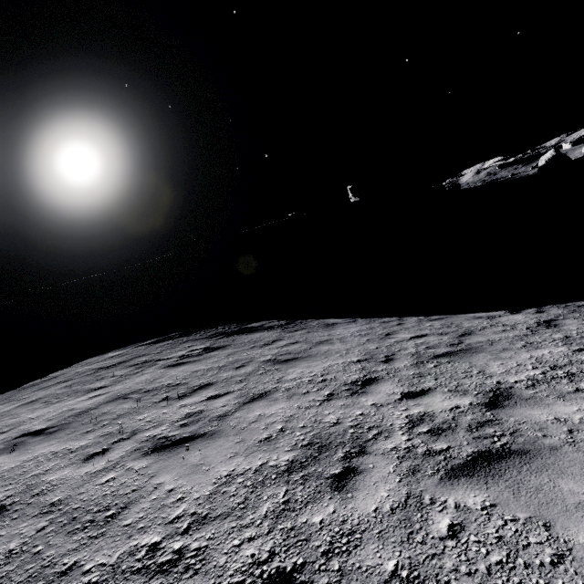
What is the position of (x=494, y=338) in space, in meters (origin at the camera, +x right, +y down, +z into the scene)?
(5.11, 1.19, 7.38)

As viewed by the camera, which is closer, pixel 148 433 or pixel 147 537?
pixel 147 537

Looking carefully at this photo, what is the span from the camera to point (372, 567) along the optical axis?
7.05ft

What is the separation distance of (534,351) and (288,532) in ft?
20.2

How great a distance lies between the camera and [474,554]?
2.11 m

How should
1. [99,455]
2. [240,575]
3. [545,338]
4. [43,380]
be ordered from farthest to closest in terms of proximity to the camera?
[43,380]
[545,338]
[99,455]
[240,575]

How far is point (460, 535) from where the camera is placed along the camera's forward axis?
2271mm

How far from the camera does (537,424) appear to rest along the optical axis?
11.5ft

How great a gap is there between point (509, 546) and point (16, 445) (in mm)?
7982

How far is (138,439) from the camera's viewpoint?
5102mm

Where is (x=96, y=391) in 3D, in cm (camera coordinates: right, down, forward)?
(-589, 300, 878)

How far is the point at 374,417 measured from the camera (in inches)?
173

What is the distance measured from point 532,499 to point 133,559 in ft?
11.6

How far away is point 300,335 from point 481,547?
944 cm

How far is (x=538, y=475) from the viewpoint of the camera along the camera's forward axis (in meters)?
2.72

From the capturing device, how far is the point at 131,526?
303 centimetres

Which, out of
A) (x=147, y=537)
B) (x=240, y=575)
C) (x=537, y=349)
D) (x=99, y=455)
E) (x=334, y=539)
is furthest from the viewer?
(x=537, y=349)

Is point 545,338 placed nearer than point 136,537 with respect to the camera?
No

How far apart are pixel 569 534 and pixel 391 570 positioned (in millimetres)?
1336

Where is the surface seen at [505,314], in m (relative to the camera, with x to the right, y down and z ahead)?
(7.10, 0.74, 9.69)

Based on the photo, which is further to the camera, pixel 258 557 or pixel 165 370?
pixel 165 370

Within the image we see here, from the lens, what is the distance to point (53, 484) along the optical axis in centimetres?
412

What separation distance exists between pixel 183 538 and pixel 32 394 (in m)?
12.3
